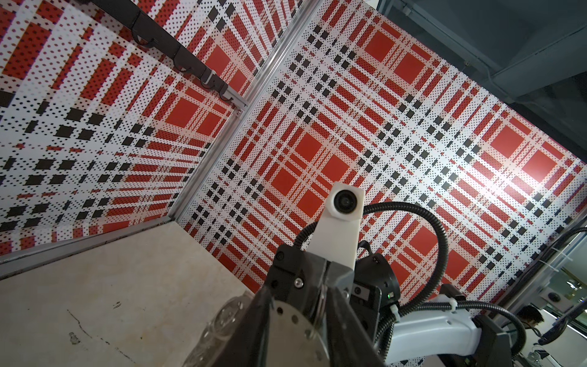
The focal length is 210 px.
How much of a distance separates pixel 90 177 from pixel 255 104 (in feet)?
1.546

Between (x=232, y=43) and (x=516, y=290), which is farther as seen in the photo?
(x=516, y=290)

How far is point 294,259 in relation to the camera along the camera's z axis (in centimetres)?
18.8

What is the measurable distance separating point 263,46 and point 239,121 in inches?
9.00

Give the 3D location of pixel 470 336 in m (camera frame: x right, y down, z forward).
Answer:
(0.252, 0.211, 0.301)

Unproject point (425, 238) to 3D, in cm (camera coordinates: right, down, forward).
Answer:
(41.3, 17.3, 67.2)

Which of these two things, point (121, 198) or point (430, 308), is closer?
point (430, 308)

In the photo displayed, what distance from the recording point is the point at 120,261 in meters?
0.484

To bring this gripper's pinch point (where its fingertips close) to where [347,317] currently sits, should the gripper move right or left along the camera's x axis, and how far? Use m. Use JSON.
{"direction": "right", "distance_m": 0.018}

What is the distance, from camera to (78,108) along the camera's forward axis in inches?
13.28

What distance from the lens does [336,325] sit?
0.232ft

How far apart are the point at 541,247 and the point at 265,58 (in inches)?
40.15

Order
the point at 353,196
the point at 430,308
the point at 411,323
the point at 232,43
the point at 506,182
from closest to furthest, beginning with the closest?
the point at 353,196 → the point at 411,323 → the point at 430,308 → the point at 232,43 → the point at 506,182

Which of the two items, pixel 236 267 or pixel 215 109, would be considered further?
pixel 236 267

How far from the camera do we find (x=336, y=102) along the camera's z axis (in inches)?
26.98

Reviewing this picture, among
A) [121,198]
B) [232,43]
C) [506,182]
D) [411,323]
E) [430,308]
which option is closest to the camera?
[411,323]

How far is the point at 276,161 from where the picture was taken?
28.50 inches

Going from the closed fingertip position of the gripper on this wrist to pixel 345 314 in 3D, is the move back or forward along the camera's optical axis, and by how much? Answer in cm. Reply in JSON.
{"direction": "back", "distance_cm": 2.0}

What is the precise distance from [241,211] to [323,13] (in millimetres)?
683

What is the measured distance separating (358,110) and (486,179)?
0.442m

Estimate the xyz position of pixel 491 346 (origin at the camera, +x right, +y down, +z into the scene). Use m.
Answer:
(0.268, 0.215, 0.286)

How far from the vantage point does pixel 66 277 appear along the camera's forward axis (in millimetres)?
394

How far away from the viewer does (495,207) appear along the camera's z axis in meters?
0.641

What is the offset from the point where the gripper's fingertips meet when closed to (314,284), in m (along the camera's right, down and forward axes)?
(0.011, 0.008, 0.032)

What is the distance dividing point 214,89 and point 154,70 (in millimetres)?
112

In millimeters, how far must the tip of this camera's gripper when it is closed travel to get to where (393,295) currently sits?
201

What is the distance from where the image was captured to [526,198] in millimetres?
629
